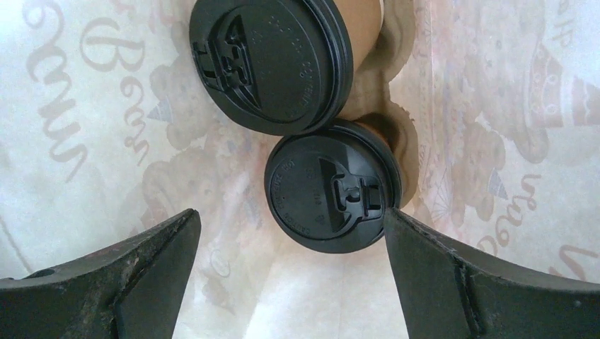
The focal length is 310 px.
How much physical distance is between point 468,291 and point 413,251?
0.117ft

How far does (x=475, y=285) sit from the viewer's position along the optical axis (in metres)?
0.074

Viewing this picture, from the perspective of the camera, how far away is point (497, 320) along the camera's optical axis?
0.065 m

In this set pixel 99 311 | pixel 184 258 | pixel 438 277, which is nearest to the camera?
pixel 99 311

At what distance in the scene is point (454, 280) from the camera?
0.083 metres

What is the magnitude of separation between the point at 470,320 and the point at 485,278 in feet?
0.044

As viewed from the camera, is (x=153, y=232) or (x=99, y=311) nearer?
(x=99, y=311)

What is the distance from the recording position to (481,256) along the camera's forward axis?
89 mm

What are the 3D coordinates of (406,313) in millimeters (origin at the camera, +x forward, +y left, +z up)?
(119, -42, -55)

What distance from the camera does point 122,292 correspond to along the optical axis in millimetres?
82

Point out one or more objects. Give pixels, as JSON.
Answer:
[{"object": "brown pulp tray", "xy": [387, 113]}, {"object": "pale printed paper bag", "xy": [85, 106]}]

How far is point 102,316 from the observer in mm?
73

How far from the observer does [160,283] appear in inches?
4.09

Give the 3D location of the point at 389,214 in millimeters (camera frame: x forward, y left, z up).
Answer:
(141, -41, -20)

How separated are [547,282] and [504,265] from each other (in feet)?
0.066

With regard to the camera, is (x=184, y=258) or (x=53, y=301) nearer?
(x=53, y=301)

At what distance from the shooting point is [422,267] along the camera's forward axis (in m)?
0.105

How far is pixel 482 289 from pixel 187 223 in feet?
0.351
